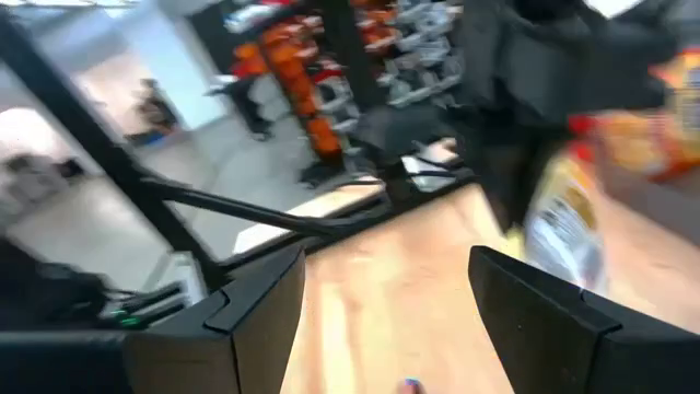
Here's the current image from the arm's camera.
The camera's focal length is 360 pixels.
whats closer to the camera the packet at (x=563, y=223) or the surface at (x=383, y=346)
Answer:
the packet at (x=563, y=223)
How far back from the lens is the surface at (x=153, y=208) in m?
Answer:
0.538 m
The surface at (x=337, y=21): more than 0.3 m from the lens or not? Return a boolean.
Answer:
true
The surface at (x=486, y=270) is how far from the camera in m?
Answer:
0.094 m
For this image, is the camera closer to the surface at (x=73, y=306) or not, when compared with the surface at (x=83, y=259)? Return a boolean.
Answer:
true
How far off is the surface at (x=146, y=35) from whoever took this picture in m?
Answer:
4.449 m
